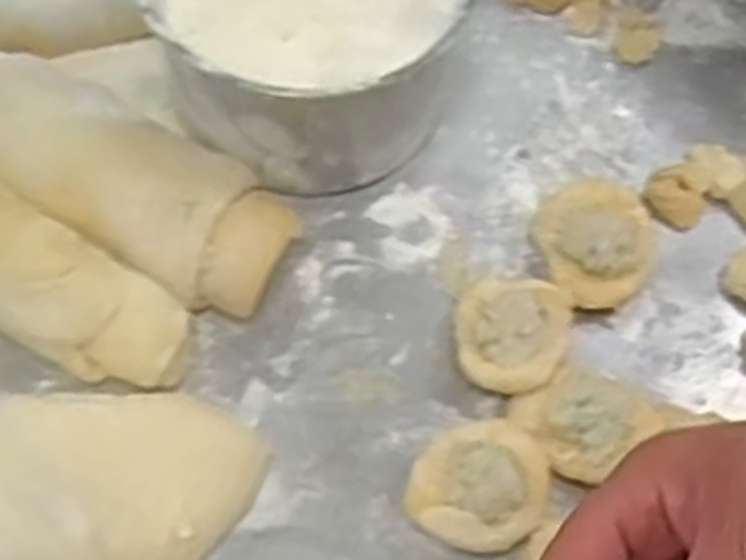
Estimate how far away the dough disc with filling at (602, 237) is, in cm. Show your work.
Edge pixels: (594, 178), (594, 312)
True size ≈ 6.3 cm
Apparent size = 312 - 178 = 134 px
Focal length ≈ 1090 px
Depth = focal length * true size / apparent size = 1090 * 6.3 / 134 = 51.2 cm
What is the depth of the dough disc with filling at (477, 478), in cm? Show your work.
Edge pixels: (405, 488), (550, 488)
True size ≈ 6.0 cm
Apparent size = 550 - 405 = 145 px
Depth = focal length * true size / apparent size = 1090 * 6.0 / 145 = 45.1 cm
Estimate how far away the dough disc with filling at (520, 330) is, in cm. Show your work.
Edge pixels: (452, 323), (572, 323)
True size ≈ 5.4 cm
Apparent size = 572 - 452 = 120 px
Depth = focal length * true size / apparent size = 1090 * 5.4 / 120 = 49.0 cm
